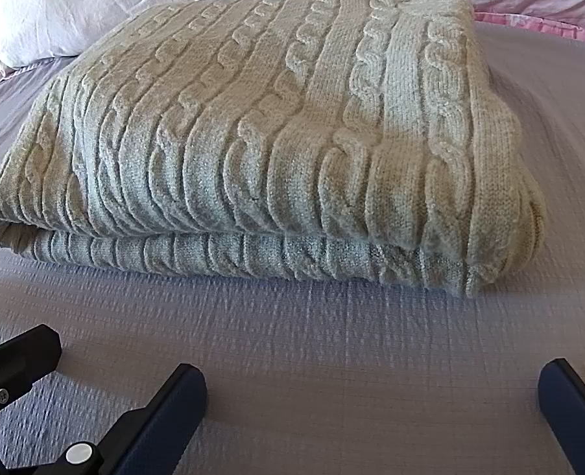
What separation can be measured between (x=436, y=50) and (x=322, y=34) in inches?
2.11

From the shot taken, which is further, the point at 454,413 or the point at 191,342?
the point at 191,342

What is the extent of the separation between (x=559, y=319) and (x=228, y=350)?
10.8 cm

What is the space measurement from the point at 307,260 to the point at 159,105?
0.073m

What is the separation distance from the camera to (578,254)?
0.119 metres

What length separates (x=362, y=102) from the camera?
12.1 centimetres

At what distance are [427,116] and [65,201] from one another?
0.134m

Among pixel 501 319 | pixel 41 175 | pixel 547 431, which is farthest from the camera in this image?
pixel 41 175

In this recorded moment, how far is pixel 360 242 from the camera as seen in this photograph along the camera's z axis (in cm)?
11.4

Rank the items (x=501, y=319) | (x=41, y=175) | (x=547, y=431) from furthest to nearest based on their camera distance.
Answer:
(x=41, y=175) > (x=501, y=319) > (x=547, y=431)

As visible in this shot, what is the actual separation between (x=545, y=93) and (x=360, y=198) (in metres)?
0.170

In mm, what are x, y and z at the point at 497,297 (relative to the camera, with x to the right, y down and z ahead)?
(66, 19, 117)

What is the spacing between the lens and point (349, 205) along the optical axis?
103 millimetres

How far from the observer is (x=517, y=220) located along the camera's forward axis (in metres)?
0.092

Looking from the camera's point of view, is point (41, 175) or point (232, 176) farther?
point (41, 175)

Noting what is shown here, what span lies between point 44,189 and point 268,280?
0.101 meters

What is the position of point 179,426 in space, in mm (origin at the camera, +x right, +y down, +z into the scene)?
(-31, 48, 93)

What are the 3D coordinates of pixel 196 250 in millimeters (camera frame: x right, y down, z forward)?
(-34, 4, 138)

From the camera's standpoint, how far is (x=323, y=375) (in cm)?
11.2

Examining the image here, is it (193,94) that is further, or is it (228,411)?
(193,94)

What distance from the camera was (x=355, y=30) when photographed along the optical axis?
0.152 m

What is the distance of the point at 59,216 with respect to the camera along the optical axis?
5.52 inches

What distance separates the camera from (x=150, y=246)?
0.144m
